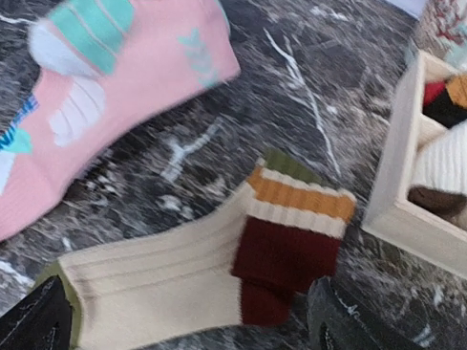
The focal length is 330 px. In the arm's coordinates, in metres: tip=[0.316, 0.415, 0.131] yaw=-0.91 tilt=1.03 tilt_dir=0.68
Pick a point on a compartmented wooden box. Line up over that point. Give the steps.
Compartmented wooden box: at (454, 244)
Going straight down, the gripper lands at: (196, 311)
Error right in the image ≈ 0.173 m
Error up in the image ≈ 0.017 m
Image right, in the arm's axes = (cos(yaw), sin(yaw)) = (cos(-0.91), sin(-0.91)) = (0.614, -0.790)
Image up, in the arm's axes = (-sin(yaw), cos(yaw)) = (0.790, 0.614)
Move = error right × image right + error up × image up = 0.173 × (0.614, -0.790) + 0.017 × (0.790, 0.614) = (0.120, -0.126) m
New position = tip + move = (0.316, 0.415) + (0.120, -0.126) = (0.436, 0.289) m
Distance to move = √(0.120² + (-0.126)²) = 0.174 m
Lined up already (within 0.02 m)? 0.174 ≥ 0.02, so no
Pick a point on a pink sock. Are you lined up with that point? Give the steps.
Pink sock: at (120, 57)
Going straight down, the gripper lands at: (196, 311)
Error right in the image ≈ -0.041 m
Error up in the image ≈ 0.128 m
Image right, in the arm's axes = (cos(yaw), sin(yaw)) = (cos(-0.91), sin(-0.91)) = (0.614, -0.790)
Image up, in the arm's axes = (-sin(yaw), cos(yaw)) = (0.790, 0.614)
Move = error right × image right + error up × image up = -0.041 × (0.614, -0.790) + 0.128 × (0.790, 0.614) = (0.076, 0.111) m
New position = tip + move = (0.316, 0.415) + (0.076, 0.111) = (0.392, 0.526) m
Distance to move = √(0.076² + 0.111²) = 0.135 m
Lined up (within 0.02 m)? 0.135 ≥ 0.02, so no
